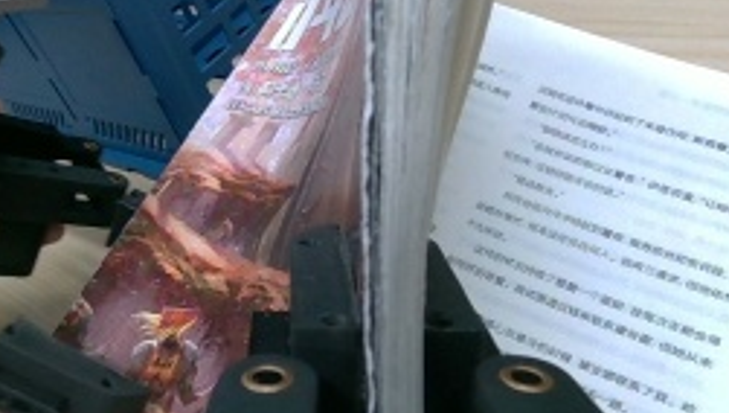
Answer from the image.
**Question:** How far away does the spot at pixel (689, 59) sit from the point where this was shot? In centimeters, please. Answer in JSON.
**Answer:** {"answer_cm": 25}

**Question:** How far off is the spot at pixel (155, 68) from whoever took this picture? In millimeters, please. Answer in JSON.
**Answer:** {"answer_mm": 248}

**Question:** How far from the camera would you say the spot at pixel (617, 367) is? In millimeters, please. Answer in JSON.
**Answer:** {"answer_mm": 176}

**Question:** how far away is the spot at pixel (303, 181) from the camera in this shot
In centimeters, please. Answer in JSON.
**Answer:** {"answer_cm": 16}

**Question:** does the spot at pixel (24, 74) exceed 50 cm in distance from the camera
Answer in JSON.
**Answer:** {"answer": false}

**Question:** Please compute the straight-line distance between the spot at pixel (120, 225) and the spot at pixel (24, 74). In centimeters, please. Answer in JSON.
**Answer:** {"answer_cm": 15}

